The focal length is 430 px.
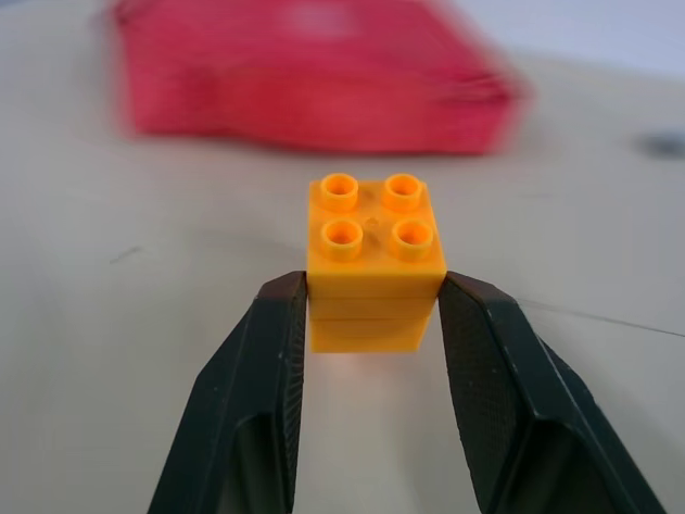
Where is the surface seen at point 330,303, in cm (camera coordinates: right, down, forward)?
(-0.3, 1.1, 10.4)

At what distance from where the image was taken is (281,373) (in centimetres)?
6.4

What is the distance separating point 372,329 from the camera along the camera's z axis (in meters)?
0.116

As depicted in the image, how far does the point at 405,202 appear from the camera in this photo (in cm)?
10.6

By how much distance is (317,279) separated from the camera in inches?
3.79

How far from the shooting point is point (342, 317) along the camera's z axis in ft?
0.361

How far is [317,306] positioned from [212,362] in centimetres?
4.1

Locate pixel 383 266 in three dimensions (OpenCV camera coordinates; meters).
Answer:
(0.009, 0.002, 0.096)

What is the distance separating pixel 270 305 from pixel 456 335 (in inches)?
1.52

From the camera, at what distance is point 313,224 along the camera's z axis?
0.343 ft

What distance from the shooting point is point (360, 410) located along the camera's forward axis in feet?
0.384

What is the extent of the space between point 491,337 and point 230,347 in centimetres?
4.2

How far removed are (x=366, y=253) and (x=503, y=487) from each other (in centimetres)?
5.3

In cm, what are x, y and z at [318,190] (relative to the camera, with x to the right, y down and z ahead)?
(-0.6, -1.7, 11.3)

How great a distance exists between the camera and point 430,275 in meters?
0.096

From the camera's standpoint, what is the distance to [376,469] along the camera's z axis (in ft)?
0.357
